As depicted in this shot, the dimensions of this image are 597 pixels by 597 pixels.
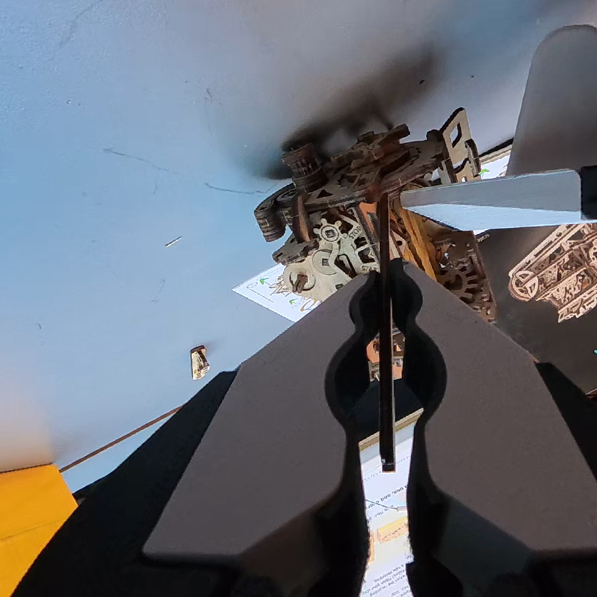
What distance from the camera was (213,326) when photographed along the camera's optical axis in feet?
1.134

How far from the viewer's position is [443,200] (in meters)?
0.163

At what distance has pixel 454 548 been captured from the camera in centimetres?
6.6

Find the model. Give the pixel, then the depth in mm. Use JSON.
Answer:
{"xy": [344, 229], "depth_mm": 180}

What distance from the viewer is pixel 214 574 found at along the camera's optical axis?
0.210 feet

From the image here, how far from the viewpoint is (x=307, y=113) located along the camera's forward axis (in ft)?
0.587

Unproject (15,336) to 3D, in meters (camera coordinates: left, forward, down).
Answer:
(0.115, 0.241, 0.017)

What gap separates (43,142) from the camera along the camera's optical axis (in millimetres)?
146

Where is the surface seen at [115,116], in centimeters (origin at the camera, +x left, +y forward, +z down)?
(4.6, 14.8, -4.9)

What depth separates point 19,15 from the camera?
0.374 feet

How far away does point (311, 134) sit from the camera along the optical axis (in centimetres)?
19.2
